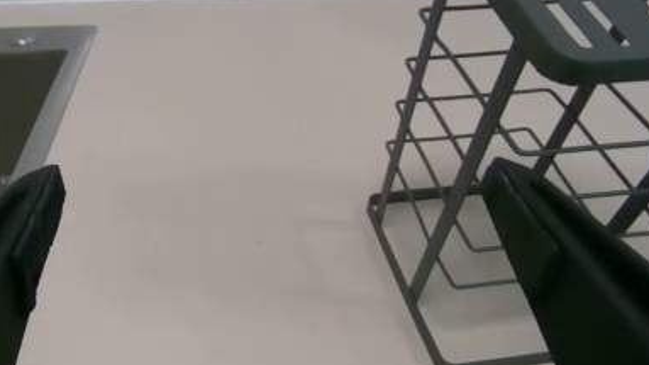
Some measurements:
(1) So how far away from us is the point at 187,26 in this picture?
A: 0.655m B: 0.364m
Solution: A
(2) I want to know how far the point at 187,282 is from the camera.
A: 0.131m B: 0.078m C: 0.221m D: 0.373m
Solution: D
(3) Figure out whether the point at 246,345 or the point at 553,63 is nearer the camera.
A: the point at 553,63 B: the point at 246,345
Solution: A
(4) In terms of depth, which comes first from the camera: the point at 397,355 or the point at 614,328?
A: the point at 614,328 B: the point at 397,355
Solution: A
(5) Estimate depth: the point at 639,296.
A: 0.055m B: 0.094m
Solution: B
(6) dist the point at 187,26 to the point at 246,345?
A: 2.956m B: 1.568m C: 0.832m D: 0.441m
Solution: D
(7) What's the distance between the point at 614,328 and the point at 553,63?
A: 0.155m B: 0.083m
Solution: A
